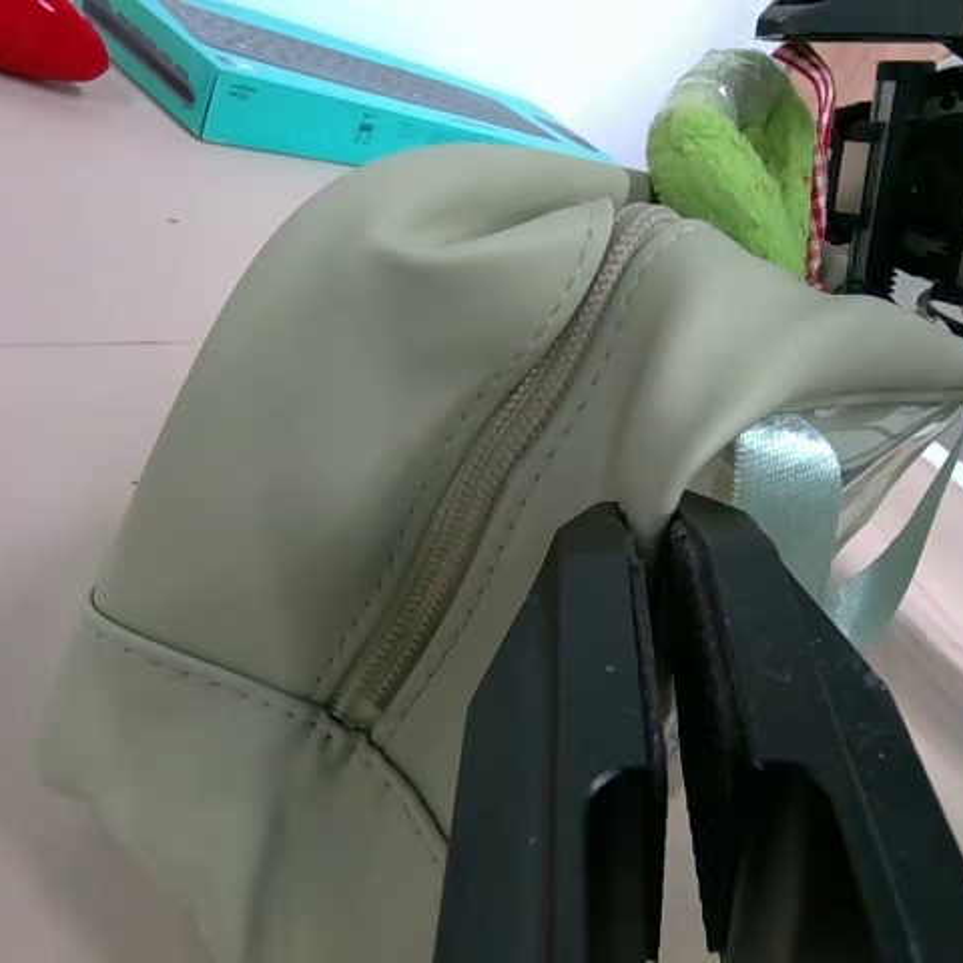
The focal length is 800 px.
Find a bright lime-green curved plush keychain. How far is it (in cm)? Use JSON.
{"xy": [731, 135], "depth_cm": 14.1}
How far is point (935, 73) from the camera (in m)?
0.20
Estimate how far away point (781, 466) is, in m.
0.11
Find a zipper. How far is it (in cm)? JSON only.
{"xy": [518, 422], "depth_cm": 11.1}
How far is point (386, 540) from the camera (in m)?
0.12
